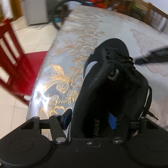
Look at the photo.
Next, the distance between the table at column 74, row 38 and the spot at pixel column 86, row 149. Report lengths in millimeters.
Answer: about 326 millimeters
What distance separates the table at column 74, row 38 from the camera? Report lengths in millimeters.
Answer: about 308 millimeters
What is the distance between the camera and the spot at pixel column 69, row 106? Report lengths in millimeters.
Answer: about 201 millimeters
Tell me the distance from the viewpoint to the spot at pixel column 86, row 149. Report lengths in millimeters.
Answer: about 50 millimeters
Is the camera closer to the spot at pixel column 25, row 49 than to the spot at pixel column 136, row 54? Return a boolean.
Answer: false
